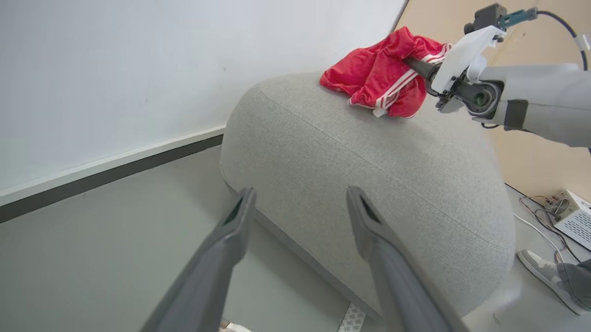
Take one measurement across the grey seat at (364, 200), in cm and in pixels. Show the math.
Physical size ≈ 54.3 cm
Edges: (219, 156), (514, 246)
Size in pixels = √((514 - 219)² + (246 - 156)²) = 308 px
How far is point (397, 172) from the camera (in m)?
0.341
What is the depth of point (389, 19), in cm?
130.4
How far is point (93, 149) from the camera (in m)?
0.474
